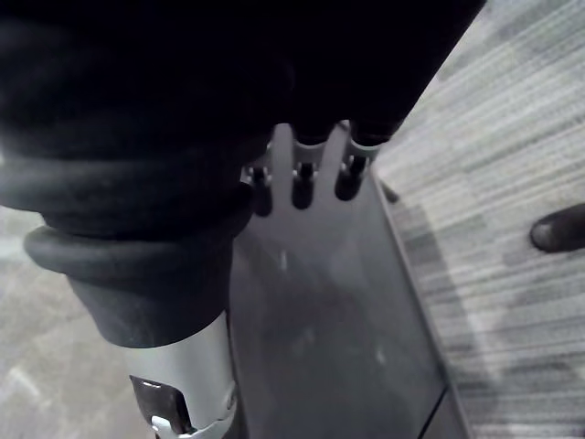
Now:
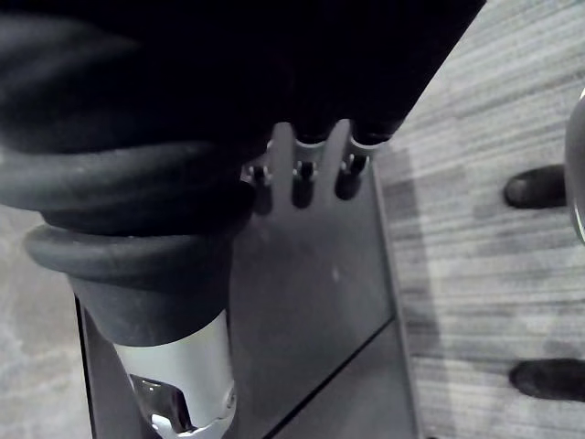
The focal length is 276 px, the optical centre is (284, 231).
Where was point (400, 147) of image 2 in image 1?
[413, 204]
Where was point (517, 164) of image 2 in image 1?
[537, 208]
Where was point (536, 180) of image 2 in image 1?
[560, 223]
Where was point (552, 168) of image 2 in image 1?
[575, 209]
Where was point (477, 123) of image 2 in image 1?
[486, 174]
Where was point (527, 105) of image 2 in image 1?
[533, 153]
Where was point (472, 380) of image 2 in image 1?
out of view
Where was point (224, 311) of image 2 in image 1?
on the gripper
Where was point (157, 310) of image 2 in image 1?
on the gripper
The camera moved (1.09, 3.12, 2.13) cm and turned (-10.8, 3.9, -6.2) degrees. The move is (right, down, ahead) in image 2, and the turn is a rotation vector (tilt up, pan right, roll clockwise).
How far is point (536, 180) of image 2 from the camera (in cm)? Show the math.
In image 1: (560, 223)
Lens distortion: small
Without the rotation = (560, 223) rotated by (10.8, -3.9, 6.2) degrees = (530, 200)
Shift in y = 200 - 180 = 20 px
Pixels from centre = 200 - 231 = -31 px
Depth = (focal length · move down - pixels from centre · move ahead) / shift = (276 · 3.12 - (-31) · 2.13) / 20 = (861.12 - (-66.03)) / 20 = 927.15 / 20 = 46.4 cm
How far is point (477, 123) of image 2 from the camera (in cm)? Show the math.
In image 1: (486, 174)
Lens distortion: small
Without the rotation = (486, 174) rotated by (10.8, -3.9, 6.2) degrees = (475, 143)
Shift in y = 143 - 123 = 20 px
Pixels from centre = 143 - 231 = -88 px
Depth = (focal length · move down - pixels from centre · move ahead) / shift = (276 · 3.12 - (-88) · 2.13) / 20 = (861.12 - (-187.44)) / 20 = 1048.56 / 20 = 52.4 cm
